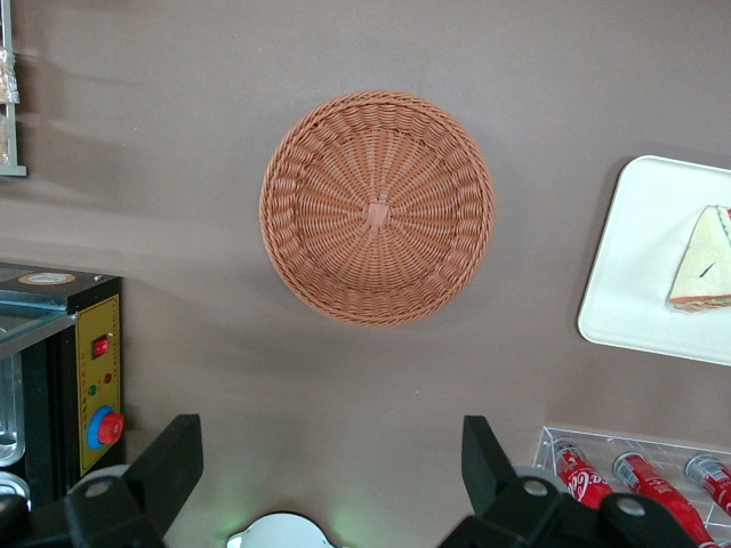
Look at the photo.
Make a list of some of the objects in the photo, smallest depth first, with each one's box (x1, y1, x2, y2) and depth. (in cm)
1. black and yellow oven: [0, 263, 124, 507]; 54.1 cm
2. sandwich: [668, 206, 731, 312]; 57.4 cm
3. red soda can: [553, 437, 613, 509]; 58.8 cm
4. round wicker basket: [259, 90, 495, 327]; 59.4 cm
5. white rectangular tray: [578, 156, 731, 365]; 59.7 cm
6. red soda can: [613, 452, 718, 548]; 63.7 cm
7. clear plastic package: [533, 426, 731, 542]; 68.1 cm

